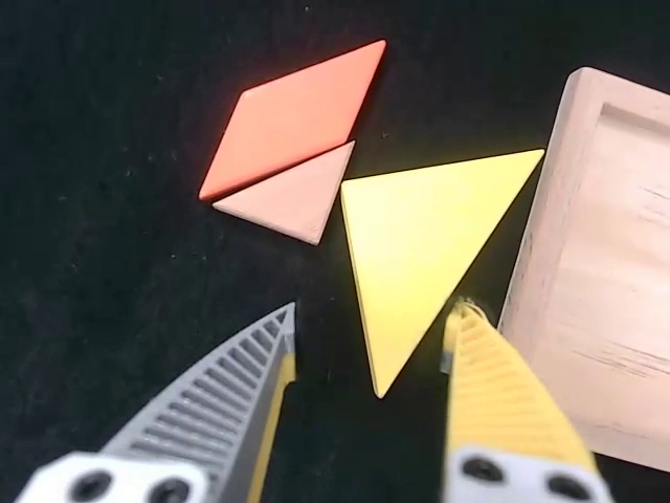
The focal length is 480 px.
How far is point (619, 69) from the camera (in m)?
0.162
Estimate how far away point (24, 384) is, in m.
0.144
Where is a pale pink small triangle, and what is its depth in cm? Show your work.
Pixel: (295, 195)
Endpoints: (282, 171), (315, 244)
Size in pixels = sqrt((315 - 282)^2 + (244 - 171)^2) = 80 px
Actual size: about 2.4 cm
Depth = focal length * actual size / size in pixels = 480 * 2.4 / 80 = 14.4 cm
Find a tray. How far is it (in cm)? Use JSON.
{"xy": [597, 263], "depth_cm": 15.9}
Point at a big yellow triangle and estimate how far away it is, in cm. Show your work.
Pixel: (419, 241)
Endpoints: (342, 194), (463, 275)
Size in pixels = sqrt((463 - 342)^2 + (275 - 194)^2) = 146 px
Actual size: about 4.5 cm
Depth = focal length * actual size / size in pixels = 480 * 4.5 / 146 = 14.8 cm
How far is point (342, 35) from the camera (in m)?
0.154
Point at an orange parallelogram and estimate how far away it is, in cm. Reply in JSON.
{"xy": [294, 116], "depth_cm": 14.4}
